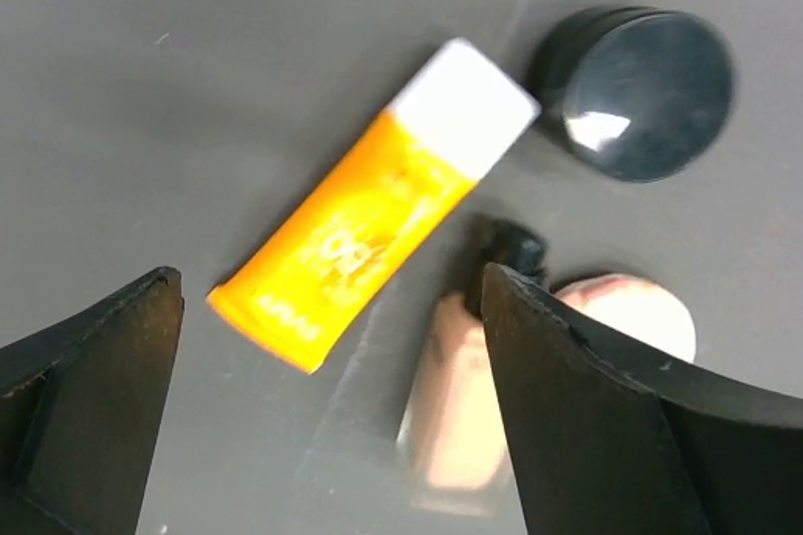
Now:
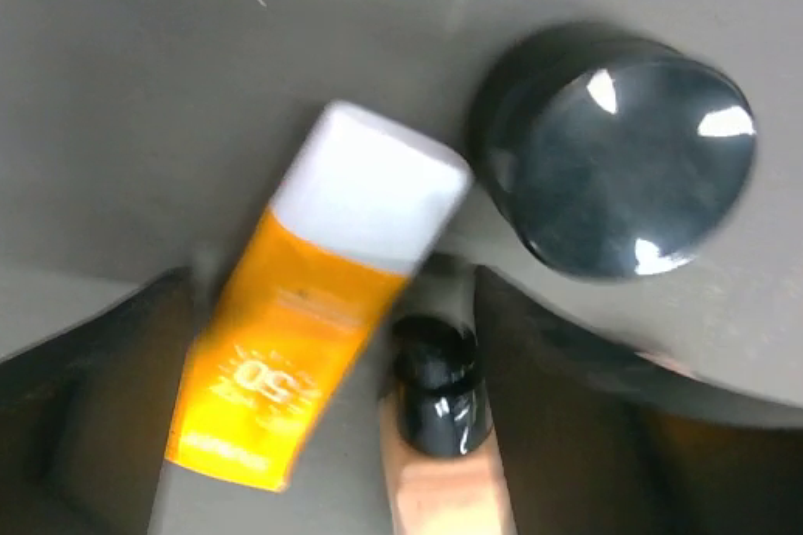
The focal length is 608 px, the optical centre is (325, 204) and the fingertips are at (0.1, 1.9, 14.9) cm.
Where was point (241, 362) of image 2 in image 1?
[331, 231]
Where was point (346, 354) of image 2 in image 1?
[417, 237]
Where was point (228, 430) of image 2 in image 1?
[297, 296]
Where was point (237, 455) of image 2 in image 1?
[296, 322]
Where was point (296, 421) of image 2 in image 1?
[358, 293]
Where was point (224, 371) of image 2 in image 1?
[313, 238]
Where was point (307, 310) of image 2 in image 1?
[396, 194]
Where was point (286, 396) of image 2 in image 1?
[357, 267]
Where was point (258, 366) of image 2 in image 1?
[343, 237]
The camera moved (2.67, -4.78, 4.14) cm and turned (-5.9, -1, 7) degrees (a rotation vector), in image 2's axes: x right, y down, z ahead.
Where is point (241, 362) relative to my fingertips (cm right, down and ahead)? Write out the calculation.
Same point in image 1: (331, 231)
Lens distortion: small
Without the rotation = (331, 231) rotated by (5.9, 1, -7) degrees = (341, 167)
Parallax in y = 167 - 362 = -195 px
Pixels from centre = 167 - 204 = -37 px
Depth = (focal length · move down - pixels from centre · move ahead) / parallax = (608 · (-4.78) - (-37) · 4.14) / (-195) = (-2906.24 - (-153.18)) / (-195) = -2753.06 / (-195) = 14.1 cm
Right of the camera = (x - centre x) · depth / focal length = (241 - 325) · 14.1 / 608 = -1.9 cm
Down from the camera = (y - centre y) · depth / focal length = (362 - 204) · 14.1 / 608 = 3.7 cm
From the fingertips = (right, down, depth) - fingertips = (-1.9, 3.7, 14.1) - (0.1, 1.9, 14.9) = (-2.0, 1.8, -0.8) cm
Between the fingers? maybe
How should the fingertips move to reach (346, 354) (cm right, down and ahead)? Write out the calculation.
Same point in image 1: (417, 237)
Lens distortion: small
Without the rotation = (417, 237) rotated by (5.9, 1, -7) degrees = (427, 162)
Parallax in y = 162 - 354 = -192 px
Pixels from centre = 162 - 204 = -42 px
Depth = (focal length · move down - pixels from centre · move ahead) / parallax = (608 · (-4.78) - (-42) · 4.14) / (-192) = (-2906.24 - (-173.88)) / (-192) = -2732.36 / (-192) = 14.2 cm
Right of the camera = (x - centre x) · depth / focal length = (346 - 325) · 14.2 / 608 = 0.5 cm
Down from the camera = (y - centre y) · depth / focal length = (354 - 204) · 14.2 / 608 = 3.5 cm
From the fingertips = (right, down, depth) - fingertips = (0.5, 3.5, 14.2) - (0.1, 1.9, 14.9) = (0.4, 1.6, -0.7) cm
Between the fingers? yes
